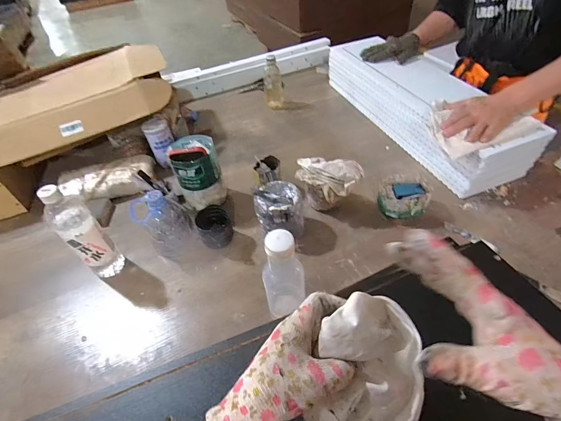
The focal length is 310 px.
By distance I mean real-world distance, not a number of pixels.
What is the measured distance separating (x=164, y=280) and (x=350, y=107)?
80.2 centimetres

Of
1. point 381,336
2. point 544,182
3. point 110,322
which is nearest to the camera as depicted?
point 381,336

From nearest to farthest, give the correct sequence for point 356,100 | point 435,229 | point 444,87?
point 435,229, point 444,87, point 356,100

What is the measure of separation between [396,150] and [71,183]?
87.1 cm

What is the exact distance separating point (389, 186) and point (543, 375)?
21.05 inches

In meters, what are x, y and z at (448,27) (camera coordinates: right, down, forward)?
(0.546, -0.594, 1.010)

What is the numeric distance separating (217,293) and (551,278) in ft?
2.071

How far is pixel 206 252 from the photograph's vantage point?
0.675 m

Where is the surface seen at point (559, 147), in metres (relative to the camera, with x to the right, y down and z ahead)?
(1.623, -0.368, 1.810)

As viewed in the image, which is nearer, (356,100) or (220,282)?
(220,282)

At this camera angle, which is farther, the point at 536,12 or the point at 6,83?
the point at 6,83

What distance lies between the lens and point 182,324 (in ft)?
1.879

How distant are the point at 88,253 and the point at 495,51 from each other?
1123 millimetres

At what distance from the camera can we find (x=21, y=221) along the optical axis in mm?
821

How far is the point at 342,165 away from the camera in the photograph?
2.110 ft

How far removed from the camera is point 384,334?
0.273m

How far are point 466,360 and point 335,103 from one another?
100.8 centimetres

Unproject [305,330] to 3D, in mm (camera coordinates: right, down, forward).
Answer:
(21, 104, 270)

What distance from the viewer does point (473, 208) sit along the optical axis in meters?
0.713

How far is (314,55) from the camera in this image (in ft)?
4.066

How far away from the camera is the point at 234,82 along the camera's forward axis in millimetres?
1197

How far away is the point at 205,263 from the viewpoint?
2.164 feet

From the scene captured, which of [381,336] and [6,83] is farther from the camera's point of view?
[6,83]
